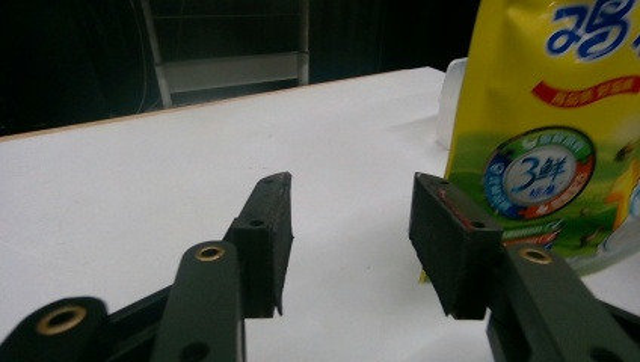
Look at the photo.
Query: Could you check which is nearer to the camera, the yellow pouch located at column 554, row 136 or the spot at column 242, row 246?
Result: the spot at column 242, row 246
Query: What distance is the spot at column 230, row 331 from the camera at in cm?
Result: 5.0 cm
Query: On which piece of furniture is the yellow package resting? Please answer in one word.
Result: Table
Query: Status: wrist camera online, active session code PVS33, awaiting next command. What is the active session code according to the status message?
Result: PVS33
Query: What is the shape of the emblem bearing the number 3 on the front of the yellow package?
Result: Circular
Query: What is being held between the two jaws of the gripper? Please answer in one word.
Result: Nothing
